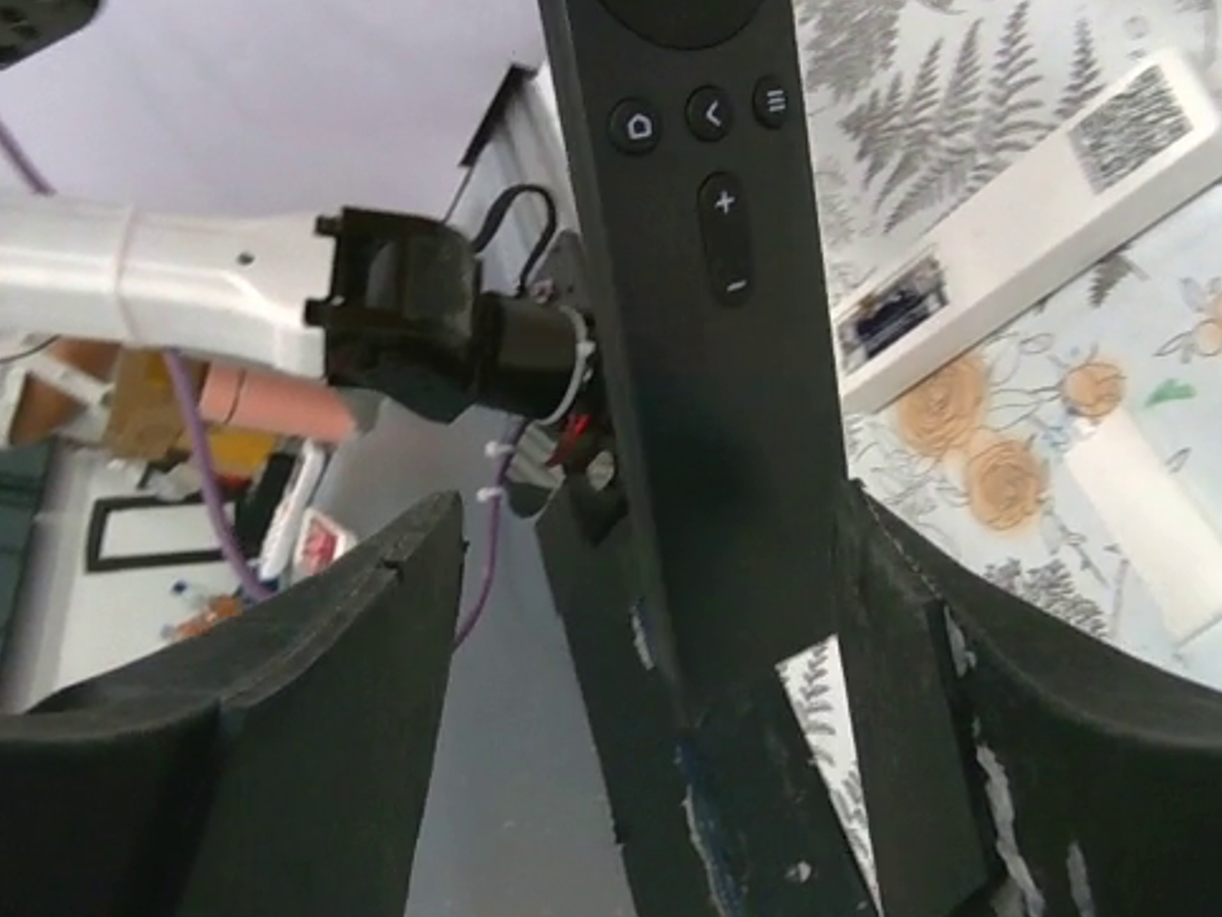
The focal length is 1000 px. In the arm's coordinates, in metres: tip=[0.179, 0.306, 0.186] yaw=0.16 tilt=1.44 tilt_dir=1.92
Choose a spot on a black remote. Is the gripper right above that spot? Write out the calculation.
Black remote: pixel (670, 26)
Going straight down, the gripper lands at: (679, 519)
Gap right in the picture ≈ 0.037 m
Gap up in the picture ≈ 0.055 m
Picture right, in the arm's axes = (cos(yaw), sin(yaw)) = (cos(0.16), sin(0.16)) = (0.987, 0.159)
Picture up, in the arm's axes = (-sin(yaw), cos(yaw)) = (-0.159, 0.987)
Move = gap right × picture right + gap up × picture up = 0.037 × (0.987, 0.159) + 0.055 × (-0.159, 0.987) = (0.028, 0.060) m
Target = tip + move = (0.179, 0.306) + (0.028, 0.060) = (0.207, 0.366) m
Length of the move = √(0.028² + 0.060²) = 0.066 m
Lined up (within 0.02 m)? 0.066 ≥ 0.02, so no
